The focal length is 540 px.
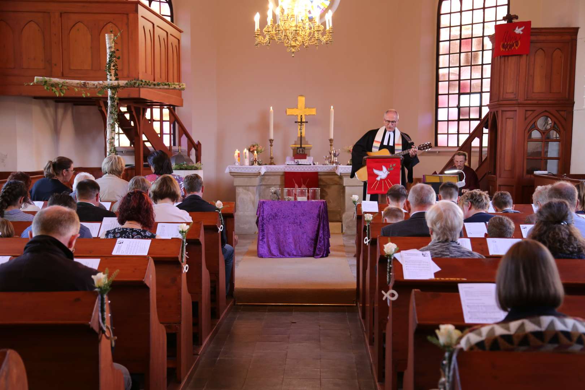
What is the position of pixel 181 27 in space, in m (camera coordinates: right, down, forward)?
(-2.43, -3.64, 11.74)

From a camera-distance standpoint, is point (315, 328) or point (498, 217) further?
point (315, 328)

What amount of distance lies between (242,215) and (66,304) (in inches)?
282

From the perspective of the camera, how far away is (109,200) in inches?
216

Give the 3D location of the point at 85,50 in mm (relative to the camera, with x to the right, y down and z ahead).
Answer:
(-3147, -2198, 8195)

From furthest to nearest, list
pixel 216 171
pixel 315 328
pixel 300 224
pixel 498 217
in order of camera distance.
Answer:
pixel 216 171
pixel 300 224
pixel 315 328
pixel 498 217

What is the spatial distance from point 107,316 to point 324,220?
4.92 metres

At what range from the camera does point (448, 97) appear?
37.8ft

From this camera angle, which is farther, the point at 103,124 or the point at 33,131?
the point at 103,124

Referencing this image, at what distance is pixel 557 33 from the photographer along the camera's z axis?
27.7 ft

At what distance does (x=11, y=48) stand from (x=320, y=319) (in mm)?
6442

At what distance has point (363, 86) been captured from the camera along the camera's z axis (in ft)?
39.6

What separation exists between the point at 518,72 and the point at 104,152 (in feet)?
26.0

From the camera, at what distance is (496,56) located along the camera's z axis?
28.8 ft

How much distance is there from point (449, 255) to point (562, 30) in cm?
701

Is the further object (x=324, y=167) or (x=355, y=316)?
(x=324, y=167)

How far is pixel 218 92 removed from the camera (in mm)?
12344

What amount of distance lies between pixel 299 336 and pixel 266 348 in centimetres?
38

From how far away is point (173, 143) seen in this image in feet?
39.9

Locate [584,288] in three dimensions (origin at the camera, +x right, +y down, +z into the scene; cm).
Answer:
(149, 48, 276)

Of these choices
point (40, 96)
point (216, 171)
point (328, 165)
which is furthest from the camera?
point (216, 171)

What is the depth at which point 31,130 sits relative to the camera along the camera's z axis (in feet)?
29.5

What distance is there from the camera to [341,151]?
12.1 meters
